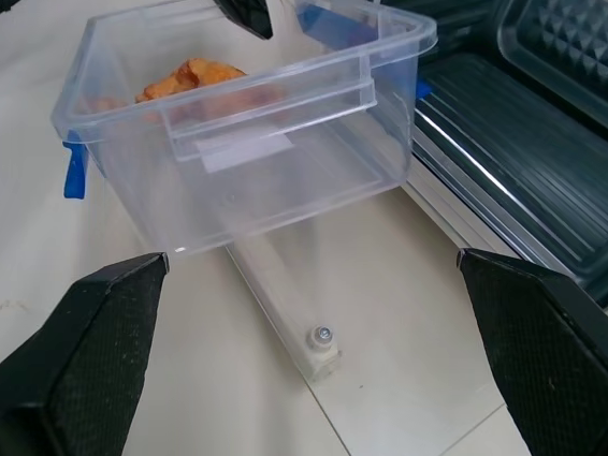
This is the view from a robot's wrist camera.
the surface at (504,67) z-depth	374 mm
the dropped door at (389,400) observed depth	221 mm
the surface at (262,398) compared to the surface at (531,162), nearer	the surface at (262,398)
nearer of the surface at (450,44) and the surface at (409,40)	the surface at (409,40)
